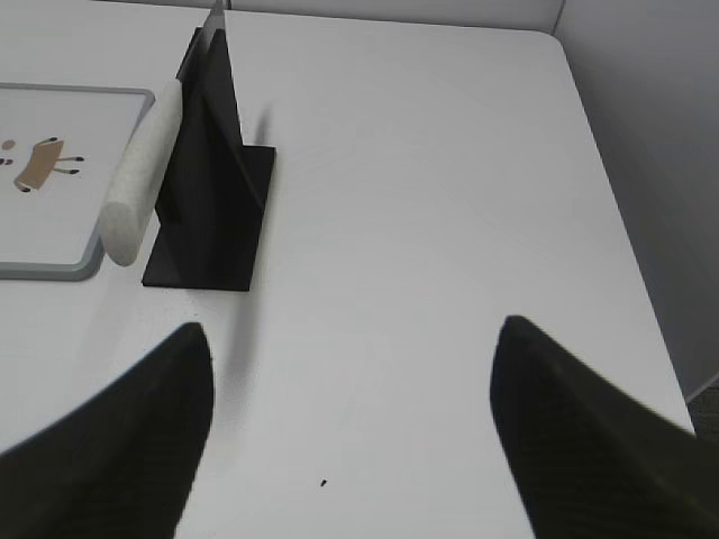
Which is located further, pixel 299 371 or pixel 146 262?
pixel 146 262

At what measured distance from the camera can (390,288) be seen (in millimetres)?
420

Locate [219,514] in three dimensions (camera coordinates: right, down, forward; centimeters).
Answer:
(-8.1, 15.2, 31.7)

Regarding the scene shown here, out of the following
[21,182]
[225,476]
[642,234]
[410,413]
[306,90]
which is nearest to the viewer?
[225,476]

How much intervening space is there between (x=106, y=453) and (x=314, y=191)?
16.29 inches

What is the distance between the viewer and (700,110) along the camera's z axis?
57.2 cm

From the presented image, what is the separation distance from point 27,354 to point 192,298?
110mm

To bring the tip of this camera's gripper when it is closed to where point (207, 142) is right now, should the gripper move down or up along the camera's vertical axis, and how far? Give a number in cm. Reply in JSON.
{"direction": "up", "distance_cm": 9.9}

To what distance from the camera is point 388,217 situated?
46.4 centimetres

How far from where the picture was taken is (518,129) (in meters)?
0.546

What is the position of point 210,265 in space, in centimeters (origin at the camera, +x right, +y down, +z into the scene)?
(-11.2, 1.2, 40.9)

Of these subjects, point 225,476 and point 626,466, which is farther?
point 225,476

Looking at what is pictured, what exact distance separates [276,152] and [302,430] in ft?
0.853

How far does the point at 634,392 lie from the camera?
1.240ft

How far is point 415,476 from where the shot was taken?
0.336 meters

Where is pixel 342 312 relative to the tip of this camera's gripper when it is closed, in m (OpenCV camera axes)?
(-0.013, 0.021, 0.283)

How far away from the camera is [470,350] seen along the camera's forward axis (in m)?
0.390

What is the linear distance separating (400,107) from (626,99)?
28.3cm

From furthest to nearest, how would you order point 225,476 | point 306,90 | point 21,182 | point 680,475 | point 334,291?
1. point 306,90
2. point 21,182
3. point 334,291
4. point 225,476
5. point 680,475

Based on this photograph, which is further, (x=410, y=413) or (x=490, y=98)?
(x=490, y=98)

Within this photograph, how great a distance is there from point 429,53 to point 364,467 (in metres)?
0.459

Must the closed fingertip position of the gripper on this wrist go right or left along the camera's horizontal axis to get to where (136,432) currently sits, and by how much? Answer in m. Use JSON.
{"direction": "left", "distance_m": 0.032}

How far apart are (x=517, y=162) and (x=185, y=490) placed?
1.531ft

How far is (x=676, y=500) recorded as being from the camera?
0.060 metres

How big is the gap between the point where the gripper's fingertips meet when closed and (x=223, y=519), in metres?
0.246

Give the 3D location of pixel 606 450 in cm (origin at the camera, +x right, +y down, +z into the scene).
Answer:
(3.3, 2.7, 7.4)

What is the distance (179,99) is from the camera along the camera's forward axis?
333 mm
